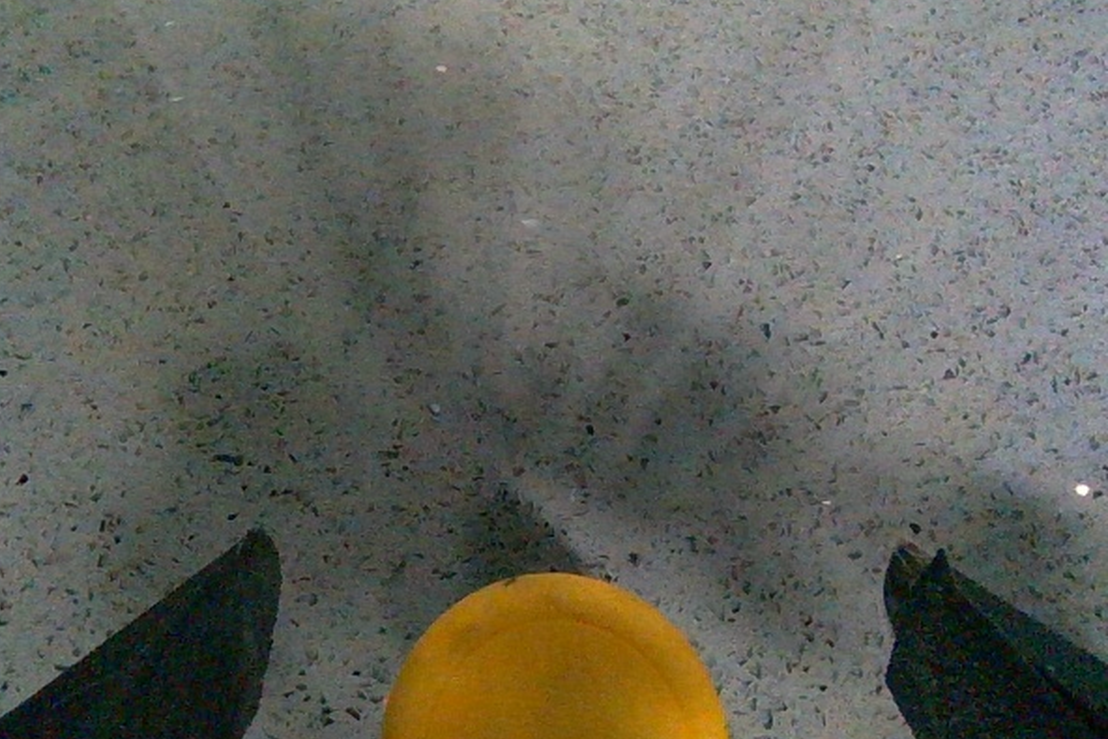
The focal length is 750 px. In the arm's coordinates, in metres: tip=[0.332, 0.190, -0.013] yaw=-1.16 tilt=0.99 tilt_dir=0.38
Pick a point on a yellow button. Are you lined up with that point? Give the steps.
Yellow button: pixel (556, 713)
Where the gripper would land if it went straight down: (535, 627)
Gap right in the image ~ -0.003 m
Gap up in the image ~ -0.020 m
Image right, in the arm's axes = (cos(yaw), sin(yaw)) = (cos(-1.16), sin(-1.16)) = (0.399, -0.917)
Image up, in the arm's axes = (-sin(yaw), cos(yaw)) = (0.917, 0.399)
Move = gap right * image right + gap up * image up = -0.003 * (0.399, -0.917) + (-0.020) * (0.917, 0.399) = (-0.020, -0.005) m
Goal = tip + move = (0.332, 0.190) + (-0.020, -0.005) = (0.312, 0.185) m
Length of the move = sqrt((-0.020)**2 + (-0.005)**2) = 0.021 m
Lined up (within 0.02 m)? 0.021 >= 0.02, so no
